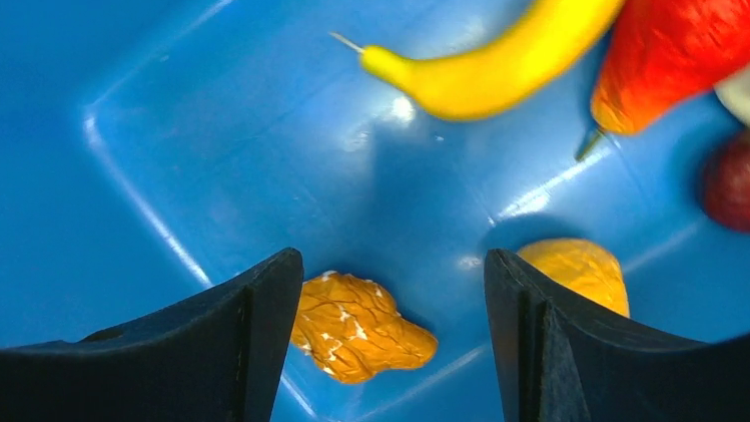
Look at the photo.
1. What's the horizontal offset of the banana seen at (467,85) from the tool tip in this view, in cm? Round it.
3 to the right
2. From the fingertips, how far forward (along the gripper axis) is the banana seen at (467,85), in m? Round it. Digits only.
0.08
